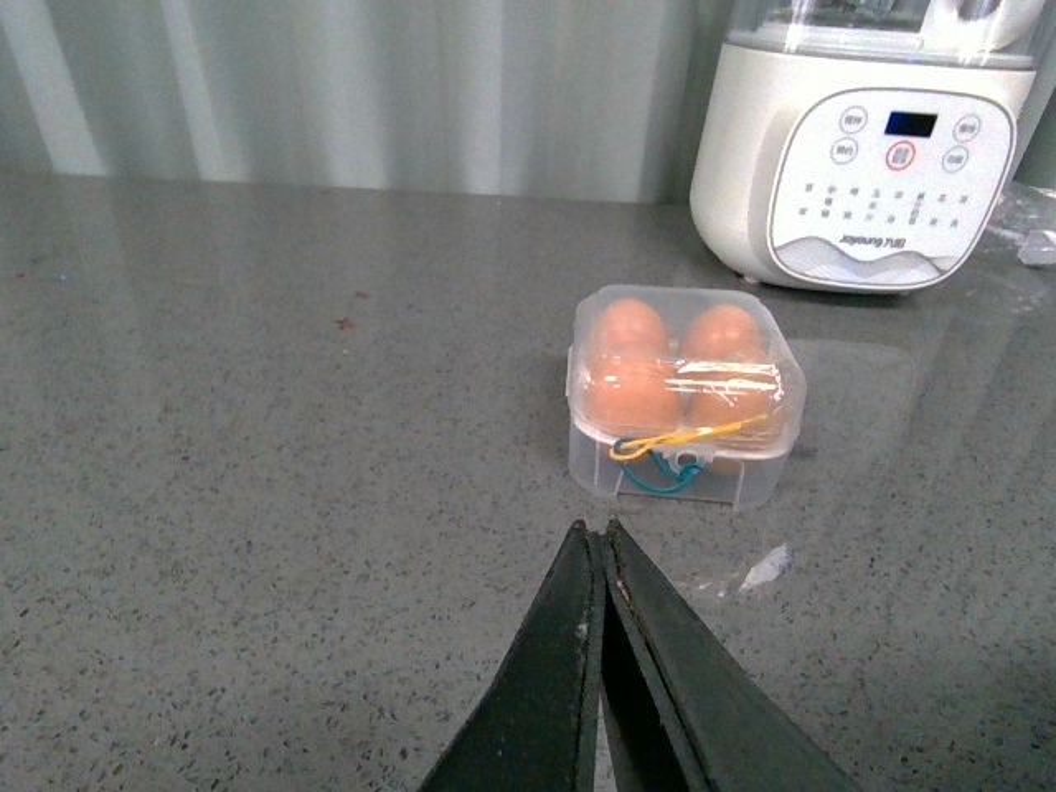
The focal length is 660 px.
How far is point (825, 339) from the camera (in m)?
0.447
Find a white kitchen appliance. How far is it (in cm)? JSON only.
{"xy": [860, 139], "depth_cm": 41.7}
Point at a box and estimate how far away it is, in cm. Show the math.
Pixel: (683, 386)
Edges: (566, 384), (802, 405)
Span in the image = √((802 - 566)² + (405 - 384)²) = 237 px
True span ≈ 9.8 cm
Distance from the camera = focal length · true span / span in the image = 660 · 9.8 / 237 = 27.3 cm
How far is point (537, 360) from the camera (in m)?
0.396
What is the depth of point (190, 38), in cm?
63.6
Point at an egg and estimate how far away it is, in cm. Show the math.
Pixel: (723, 330)
Edges: (680, 343), (755, 322)
Span in the image = √((755 - 680)² + (343 - 322)²) = 78 px
True span ≈ 3.7 cm
Distance from the camera = focal length · true span / span in the image = 660 · 3.7 / 78 = 31.3 cm
